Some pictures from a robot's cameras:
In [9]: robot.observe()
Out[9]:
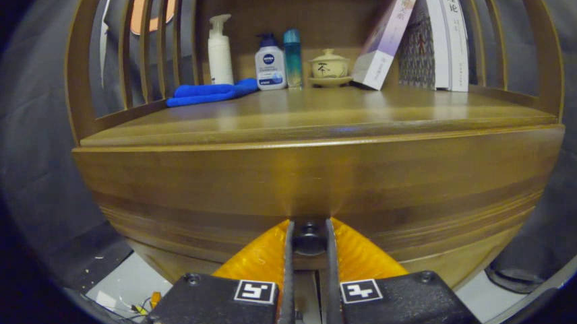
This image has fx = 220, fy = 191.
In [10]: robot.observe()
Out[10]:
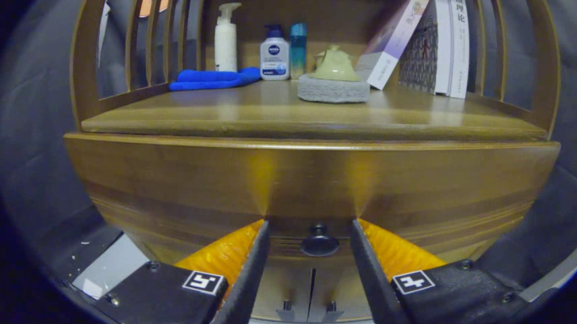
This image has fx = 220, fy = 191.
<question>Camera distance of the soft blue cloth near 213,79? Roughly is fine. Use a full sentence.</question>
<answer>From the viewpoint of this photo, the soft blue cloth near 213,79 is 33 cm away.</answer>
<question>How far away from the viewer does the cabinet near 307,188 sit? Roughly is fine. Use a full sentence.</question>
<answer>The cabinet near 307,188 appears at a camera distance of 13 cm.</answer>
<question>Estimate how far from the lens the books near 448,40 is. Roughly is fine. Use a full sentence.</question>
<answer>Along the camera's viewing axis, the books near 448,40 are 22 cm out.</answer>
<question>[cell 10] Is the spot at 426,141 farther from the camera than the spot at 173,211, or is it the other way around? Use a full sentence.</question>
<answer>Between the spot at 426,141 and the spot at 173,211, the more distant from the lens is the spot at 173,211.</answer>
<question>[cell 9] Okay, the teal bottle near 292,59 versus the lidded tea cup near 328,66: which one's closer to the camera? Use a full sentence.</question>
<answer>Of the teal bottle near 292,59 and the lidded tea cup near 328,66, the shallower in depth is the lidded tea cup.</answer>
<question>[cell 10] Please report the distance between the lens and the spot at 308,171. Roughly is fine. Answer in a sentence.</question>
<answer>The distance from the camera to the spot at 308,171 comes out to 13 cm.</answer>
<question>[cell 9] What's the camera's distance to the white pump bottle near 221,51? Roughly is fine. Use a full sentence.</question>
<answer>The depth at the white pump bottle near 221,51 is 42 cm.</answer>
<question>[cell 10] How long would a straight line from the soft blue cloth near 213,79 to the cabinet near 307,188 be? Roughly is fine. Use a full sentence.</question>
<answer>The estimated distance from the cabinet near 307,188 to the soft blue cloth near 213,79 is 30 cm.</answer>
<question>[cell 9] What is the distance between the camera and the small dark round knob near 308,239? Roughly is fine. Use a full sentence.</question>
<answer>The small dark round knob near 308,239 is at a depth of 13 cm.</answer>
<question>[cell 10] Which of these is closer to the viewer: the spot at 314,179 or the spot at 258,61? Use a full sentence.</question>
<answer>Of the spot at 314,179 and the spot at 258,61, the camera is closer to the spot at 314,179.</answer>
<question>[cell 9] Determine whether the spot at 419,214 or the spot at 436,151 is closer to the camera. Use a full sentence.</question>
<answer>Of the spot at 419,214 and the spot at 436,151, the shallower in depth is the spot at 436,151.</answer>
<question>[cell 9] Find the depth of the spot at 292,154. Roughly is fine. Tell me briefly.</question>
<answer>The depth at the spot at 292,154 is 12 cm.</answer>
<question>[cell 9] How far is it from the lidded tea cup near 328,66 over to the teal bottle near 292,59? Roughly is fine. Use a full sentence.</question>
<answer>The direct distance between the lidded tea cup near 328,66 and the teal bottle near 292,59 works out to 11 cm.</answer>
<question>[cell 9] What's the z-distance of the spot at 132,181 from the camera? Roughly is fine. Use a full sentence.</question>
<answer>The distance from the camera to the spot at 132,181 is 15 cm.</answer>
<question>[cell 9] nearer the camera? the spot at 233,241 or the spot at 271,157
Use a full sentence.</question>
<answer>From the camera's viewpoint, the closer of the spot at 233,241 and the spot at 271,157 is the spot at 271,157.</answer>
